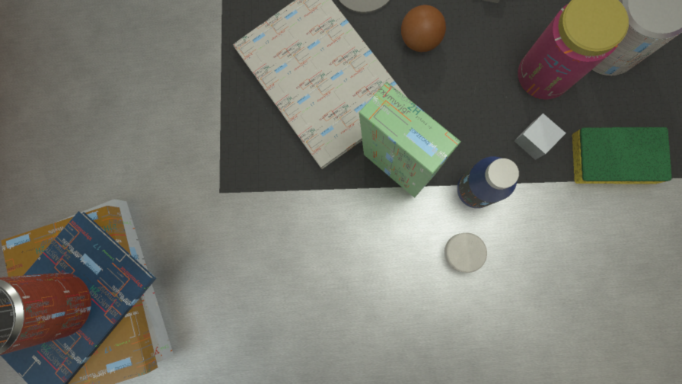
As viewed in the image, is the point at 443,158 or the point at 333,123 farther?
the point at 333,123

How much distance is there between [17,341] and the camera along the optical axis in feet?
1.385

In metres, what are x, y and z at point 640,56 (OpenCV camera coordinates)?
(0.345, -0.156, 0.516)

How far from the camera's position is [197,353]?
574mm

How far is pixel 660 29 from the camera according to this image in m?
0.471

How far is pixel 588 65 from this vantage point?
0.469m

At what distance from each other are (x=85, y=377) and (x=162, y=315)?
10.6 centimetres

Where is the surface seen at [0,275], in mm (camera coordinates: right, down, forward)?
(-462, 113, 608)

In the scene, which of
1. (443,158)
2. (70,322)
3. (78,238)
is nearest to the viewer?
(443,158)

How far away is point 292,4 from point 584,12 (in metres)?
0.357

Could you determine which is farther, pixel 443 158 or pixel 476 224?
pixel 476 224

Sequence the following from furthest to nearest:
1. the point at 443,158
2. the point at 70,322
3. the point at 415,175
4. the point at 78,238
the point at 78,238 → the point at 70,322 → the point at 415,175 → the point at 443,158

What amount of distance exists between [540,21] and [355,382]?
0.525m

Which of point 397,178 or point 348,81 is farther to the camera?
point 348,81

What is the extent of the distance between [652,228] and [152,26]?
0.714 m

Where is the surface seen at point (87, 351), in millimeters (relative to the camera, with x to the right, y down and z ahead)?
(-294, 185, 519)

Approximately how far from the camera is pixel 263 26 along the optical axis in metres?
0.610

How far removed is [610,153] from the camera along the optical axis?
538mm

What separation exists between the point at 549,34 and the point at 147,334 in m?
0.575

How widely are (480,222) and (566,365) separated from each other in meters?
0.197

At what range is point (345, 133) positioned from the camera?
0.582 meters

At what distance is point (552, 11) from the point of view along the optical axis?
59.5 cm

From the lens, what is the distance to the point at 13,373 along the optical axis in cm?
58.9
